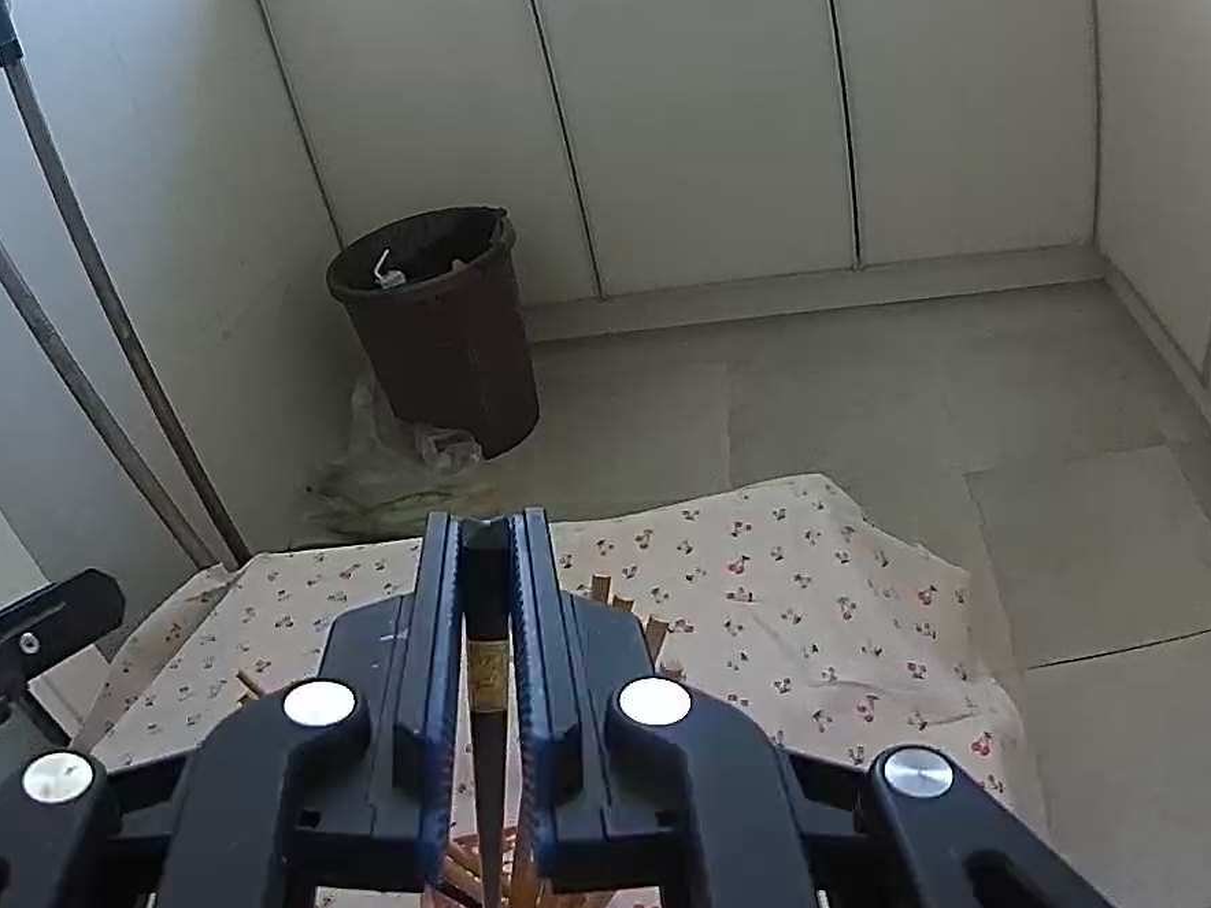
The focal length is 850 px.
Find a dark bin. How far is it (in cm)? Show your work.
Pixel: (444, 340)
Edges: (363, 348), (524, 325)
Apparent size = sqrt((524 - 363)^2 + (348 - 325)^2) = 163 px
Actual size: about 21.4 cm
Distance from the camera = focal length * actual size / apparent size = 850 * 21.4 / 163 = 111.6 cm
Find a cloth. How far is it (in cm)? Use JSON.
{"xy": [810, 618], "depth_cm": 48.7}
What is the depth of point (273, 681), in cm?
56.2
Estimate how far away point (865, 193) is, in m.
1.115
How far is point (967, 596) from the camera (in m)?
0.507
